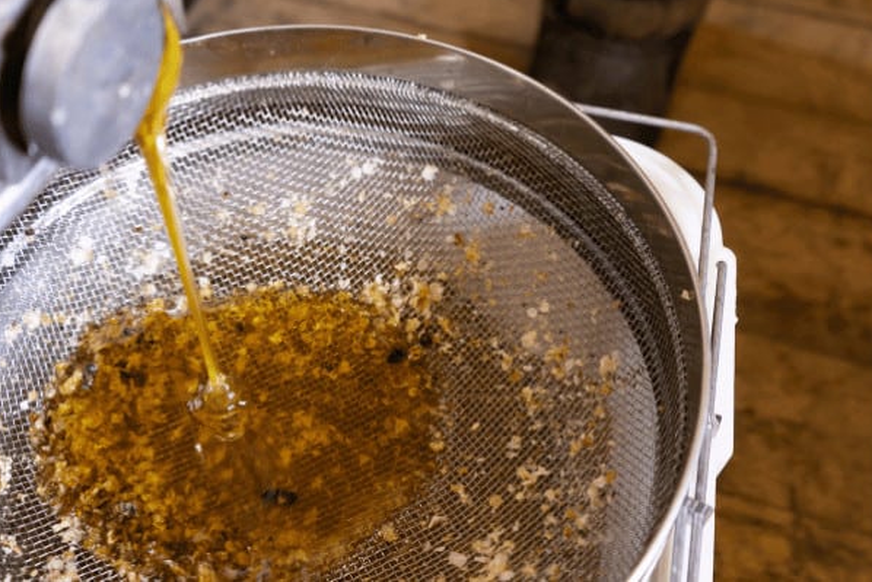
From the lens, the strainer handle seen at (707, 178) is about 0.454 m away.
